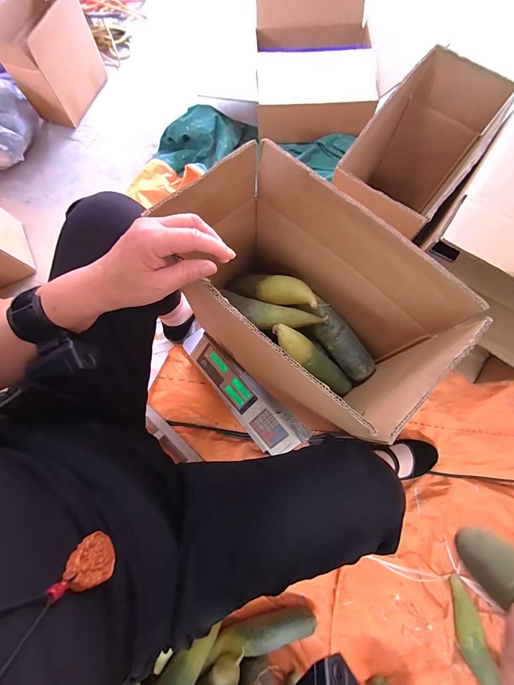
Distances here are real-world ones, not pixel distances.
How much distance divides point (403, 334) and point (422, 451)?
398 mm

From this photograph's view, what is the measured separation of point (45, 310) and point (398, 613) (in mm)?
890

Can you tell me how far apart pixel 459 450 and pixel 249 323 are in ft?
2.281

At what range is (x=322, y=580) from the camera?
2.074 ft

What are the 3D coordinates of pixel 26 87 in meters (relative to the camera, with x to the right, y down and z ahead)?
(-0.736, -0.814, 0.901)

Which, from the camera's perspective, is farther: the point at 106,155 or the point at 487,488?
the point at 106,155

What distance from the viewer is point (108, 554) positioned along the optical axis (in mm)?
229

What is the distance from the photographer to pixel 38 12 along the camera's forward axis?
856 mm

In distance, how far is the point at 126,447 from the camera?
34.9 centimetres

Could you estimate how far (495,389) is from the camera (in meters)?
0.696

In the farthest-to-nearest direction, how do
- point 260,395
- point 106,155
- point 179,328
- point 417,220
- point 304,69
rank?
1. point 106,155
2. point 304,69
3. point 179,328
4. point 260,395
5. point 417,220

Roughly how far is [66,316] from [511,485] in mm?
969

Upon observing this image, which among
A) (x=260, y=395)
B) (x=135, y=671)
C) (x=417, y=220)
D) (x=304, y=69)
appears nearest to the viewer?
(x=135, y=671)

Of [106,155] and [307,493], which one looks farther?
[106,155]

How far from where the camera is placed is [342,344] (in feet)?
1.612

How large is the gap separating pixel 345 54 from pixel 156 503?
125.6 centimetres

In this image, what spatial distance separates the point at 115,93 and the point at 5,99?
0.374 metres

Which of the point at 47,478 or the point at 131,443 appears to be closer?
the point at 47,478

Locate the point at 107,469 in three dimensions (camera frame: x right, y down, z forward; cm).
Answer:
(-16.7, 14.2, 31.4)

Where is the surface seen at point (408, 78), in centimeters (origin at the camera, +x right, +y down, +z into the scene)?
(28.1, -49.0, 51.6)

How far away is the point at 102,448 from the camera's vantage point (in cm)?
33.0

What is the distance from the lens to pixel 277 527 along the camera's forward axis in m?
0.308

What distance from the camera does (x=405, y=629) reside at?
604 millimetres
